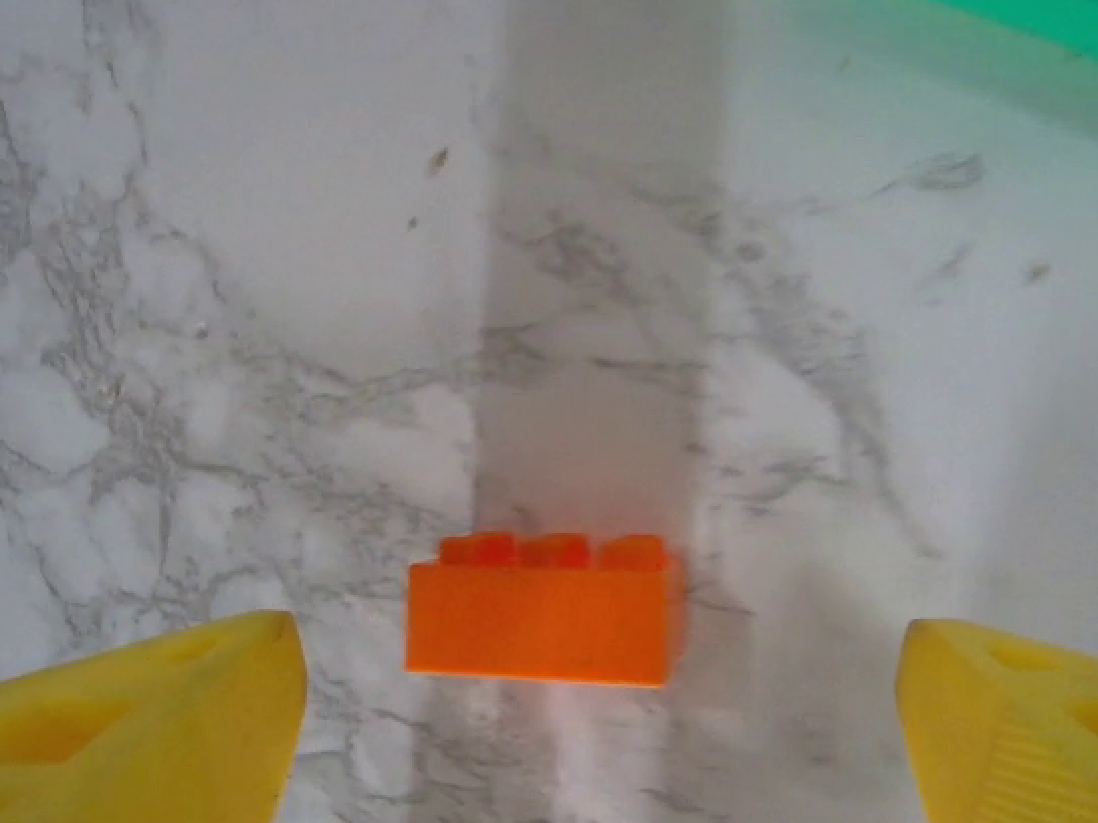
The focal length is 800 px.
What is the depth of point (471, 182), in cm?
19.1
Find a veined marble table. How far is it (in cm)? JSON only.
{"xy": [194, 265], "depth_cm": 20.5}
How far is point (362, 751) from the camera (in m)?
0.174
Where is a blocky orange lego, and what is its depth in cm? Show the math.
Location: (537, 620)
Endpoints: (544, 680), (548, 533)
Size in pixels = √((548 − 544)² + (680 − 533)²) = 147 px
True size ≈ 2.8 cm
Depth = focal length × true size ÷ size in pixels = 800 × 2.8 ÷ 147 = 15.2 cm
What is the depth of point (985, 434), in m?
0.157
